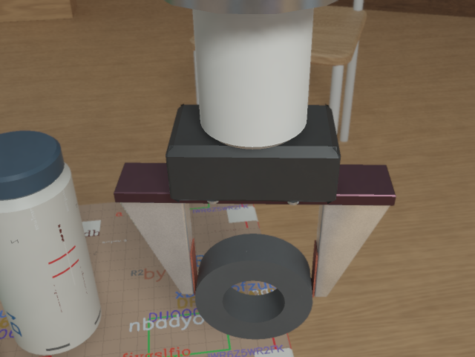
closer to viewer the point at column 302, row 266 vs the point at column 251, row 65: The point at column 251, row 65.
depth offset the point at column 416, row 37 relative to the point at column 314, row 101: 59.4 cm.
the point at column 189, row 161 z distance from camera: 21.4 cm.
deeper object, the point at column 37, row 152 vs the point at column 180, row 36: The point at column 180, row 36.
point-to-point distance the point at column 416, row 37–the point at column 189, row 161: 282.0 cm.
